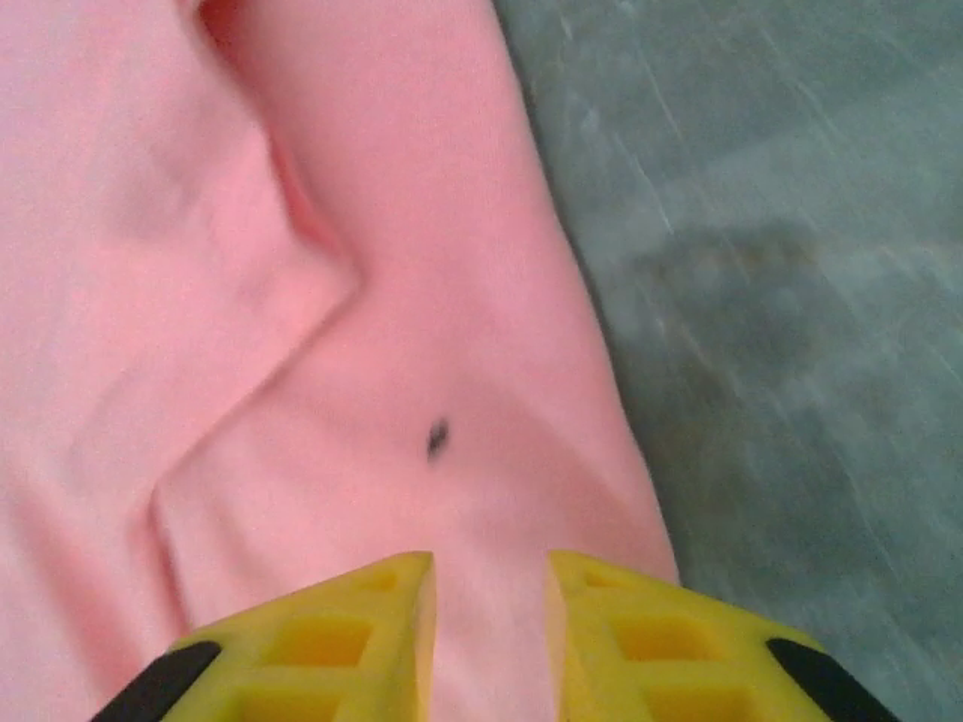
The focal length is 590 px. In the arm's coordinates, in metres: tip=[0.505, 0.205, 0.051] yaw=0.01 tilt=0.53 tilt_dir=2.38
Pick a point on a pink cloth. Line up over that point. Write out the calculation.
Pink cloth: pixel (246, 319)
Going straight down, the gripper lands at: (516, 548)
Offset right in the picture ≈ -0.058 m
Offset up in the picture ≈ 0.041 m
Picture right, in the arm's axes = (cos(yaw), sin(yaw)) = (cos(0.01), sin(0.01)) = (1.000, 0.010)
Picture up, in the arm's axes = (-sin(yaw), cos(yaw)) = (-0.010, 1.000)
Move = offset right × picture right + offset up × picture up = -0.058 × (1.000, 0.010) + 0.041 × (-0.010, 1.000) = (-0.058, 0.040) m
Goal = tip + move = (0.505, 0.205) + (-0.058, 0.040) = (0.447, 0.245) m
Distance to move = √((-0.058)² + 0.040²) = 0.070 m
Lined up before the move (within 0.02 m)? 0.070 ≥ 0.02, so no
